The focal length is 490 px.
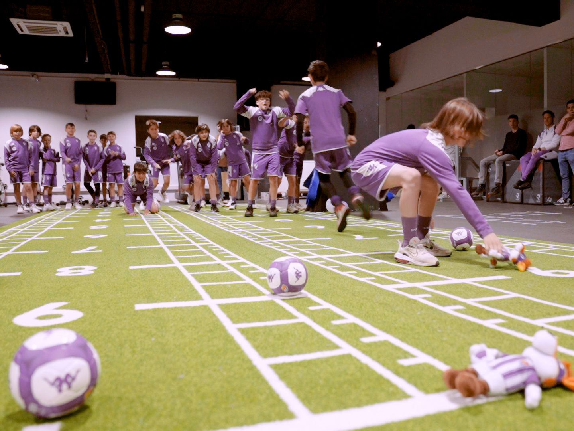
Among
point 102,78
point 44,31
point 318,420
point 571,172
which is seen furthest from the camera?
point 102,78

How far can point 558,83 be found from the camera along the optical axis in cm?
1003

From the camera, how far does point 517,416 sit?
106 centimetres

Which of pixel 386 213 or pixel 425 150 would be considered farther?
pixel 386 213

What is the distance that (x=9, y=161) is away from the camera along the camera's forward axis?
9720 mm

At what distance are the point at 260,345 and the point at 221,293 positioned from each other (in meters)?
0.77

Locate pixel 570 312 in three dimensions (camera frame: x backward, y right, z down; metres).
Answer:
(-1.84, 1.10, 0.38)

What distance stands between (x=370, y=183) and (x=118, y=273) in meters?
1.66

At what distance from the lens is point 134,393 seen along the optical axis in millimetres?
1257

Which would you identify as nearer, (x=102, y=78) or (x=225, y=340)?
(x=225, y=340)

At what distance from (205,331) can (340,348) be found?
499 millimetres

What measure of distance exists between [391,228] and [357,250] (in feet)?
5.81

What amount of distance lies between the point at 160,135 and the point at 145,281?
853 centimetres

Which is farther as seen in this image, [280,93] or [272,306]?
[280,93]

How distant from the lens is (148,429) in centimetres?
107

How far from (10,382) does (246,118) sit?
16784 mm

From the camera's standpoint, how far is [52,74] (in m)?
17.0

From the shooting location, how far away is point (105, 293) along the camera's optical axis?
2.38 metres

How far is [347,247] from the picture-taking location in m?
3.89

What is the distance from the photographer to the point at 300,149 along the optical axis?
20.5ft

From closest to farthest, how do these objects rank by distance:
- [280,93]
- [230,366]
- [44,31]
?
[230,366], [280,93], [44,31]

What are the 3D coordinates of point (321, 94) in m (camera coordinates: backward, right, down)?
(-5.35, 0.37, -1.32)

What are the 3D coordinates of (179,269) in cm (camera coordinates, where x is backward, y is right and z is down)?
(-300, -64, 32)
